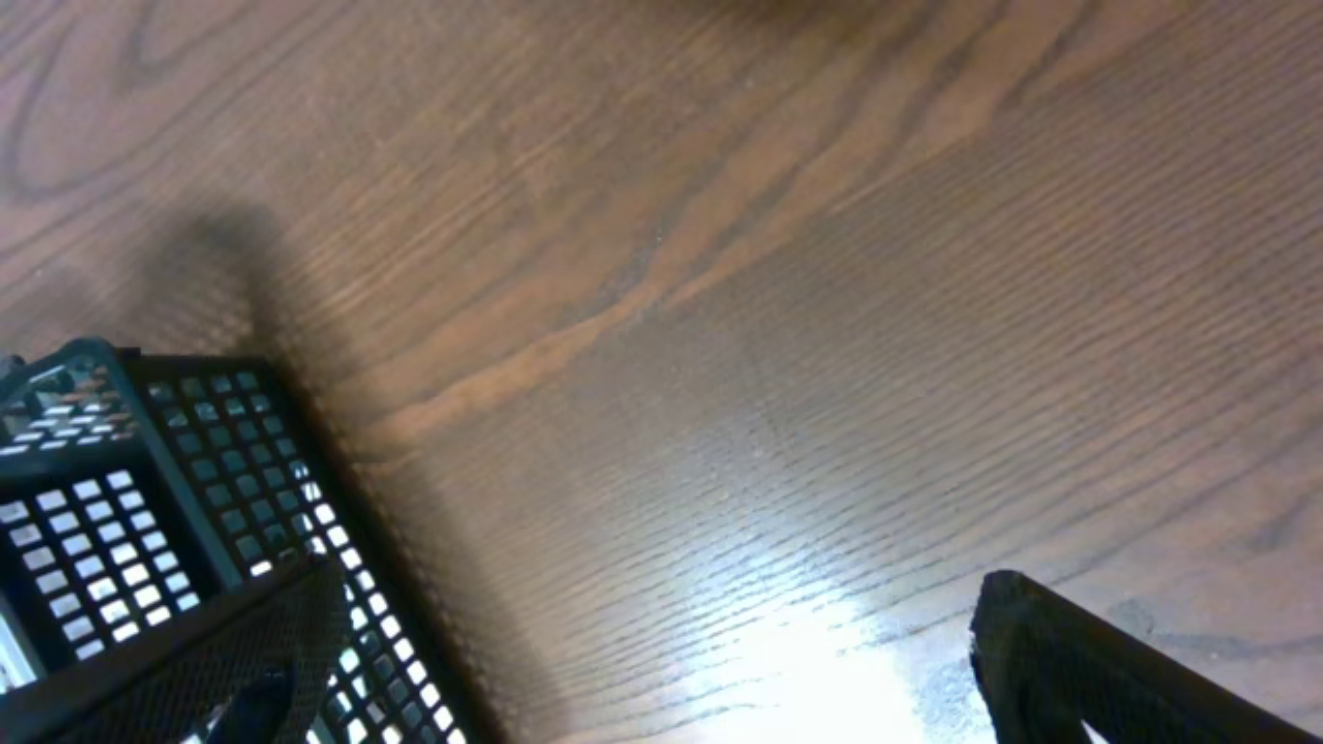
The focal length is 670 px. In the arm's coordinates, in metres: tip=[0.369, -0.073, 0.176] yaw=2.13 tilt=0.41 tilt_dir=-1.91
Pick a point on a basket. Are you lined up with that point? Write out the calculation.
Basket: at (176, 484)
Going straight down, the gripper lands at: (775, 405)
Offset right in the image ≈ -0.216 m
Offset up in the image ≈ -0.029 m
Image right, in the arm's axes = (cos(yaw), sin(yaw)) = (cos(2.13), sin(2.13)) = (-0.531, 0.848)
Image up, in the arm's axes = (-sin(yaw), cos(yaw)) = (-0.848, -0.531)
Move = offset right × image right + offset up × image up = -0.216 × (-0.531, 0.848) + (-0.029) × (-0.848, -0.531) = (0.139, -0.168) m
Target = tip + move = (0.369, -0.073) + (0.139, -0.168) = (0.508, -0.241) m
Length of the move = √(0.139² + (-0.168)²) = 0.218 m
Lined up (within 0.02 m)? 0.218 ≥ 0.02, so no
